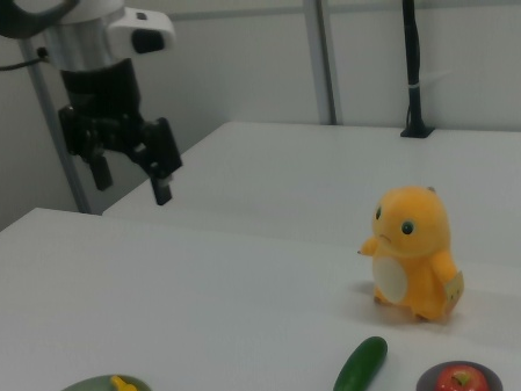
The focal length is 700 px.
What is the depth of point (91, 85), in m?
0.724
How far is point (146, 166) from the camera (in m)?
0.789
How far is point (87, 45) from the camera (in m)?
0.695
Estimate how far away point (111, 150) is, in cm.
80.3
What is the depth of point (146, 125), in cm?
76.1
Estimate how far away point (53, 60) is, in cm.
71.4
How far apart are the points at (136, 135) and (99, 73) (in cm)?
7.3
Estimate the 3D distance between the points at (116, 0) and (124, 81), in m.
0.080
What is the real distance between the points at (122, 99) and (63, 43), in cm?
8.0
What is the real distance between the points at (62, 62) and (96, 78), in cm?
3.6
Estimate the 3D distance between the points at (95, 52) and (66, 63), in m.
0.032
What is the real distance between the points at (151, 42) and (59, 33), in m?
0.088
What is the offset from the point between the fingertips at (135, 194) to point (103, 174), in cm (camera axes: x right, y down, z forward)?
-4.0, -2.5, 0.8
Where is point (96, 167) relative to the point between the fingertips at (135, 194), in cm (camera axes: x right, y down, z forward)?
-4.5, -3.1, -0.5
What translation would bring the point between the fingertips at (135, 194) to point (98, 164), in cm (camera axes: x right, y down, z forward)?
-4.3, -3.6, -0.5
